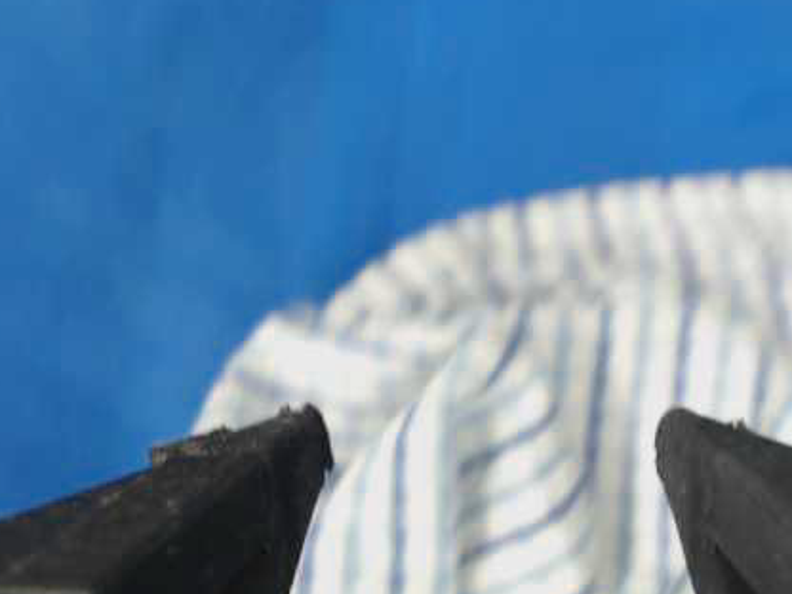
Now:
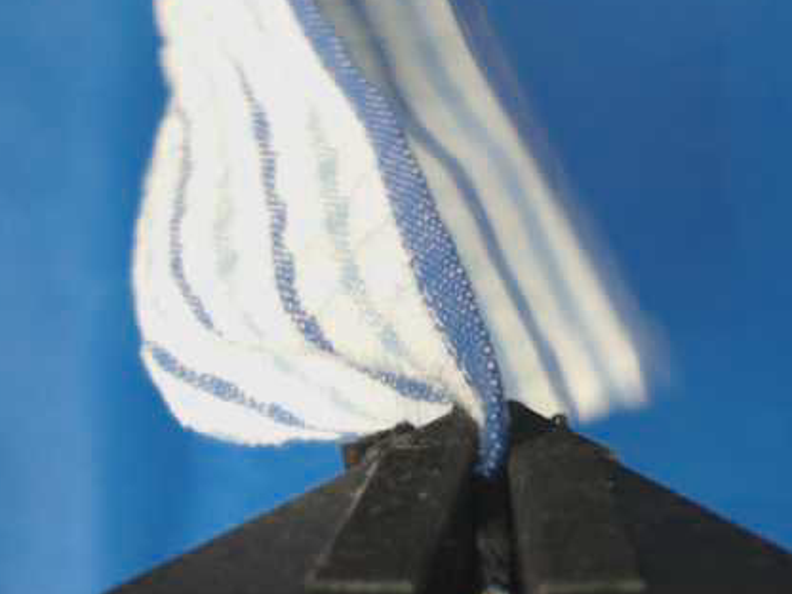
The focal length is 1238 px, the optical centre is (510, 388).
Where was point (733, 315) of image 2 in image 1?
out of view
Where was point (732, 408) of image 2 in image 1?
out of view
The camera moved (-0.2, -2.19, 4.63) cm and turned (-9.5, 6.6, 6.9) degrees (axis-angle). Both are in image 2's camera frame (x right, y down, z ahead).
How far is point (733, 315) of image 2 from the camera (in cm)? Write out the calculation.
Match in image 1: out of view, so can't triangulate
Estimated depth ≈ 39.2 cm
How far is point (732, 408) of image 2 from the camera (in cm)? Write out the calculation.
Match in image 1: out of view, so can't triangulate
Estimated depth ≈ 39.1 cm
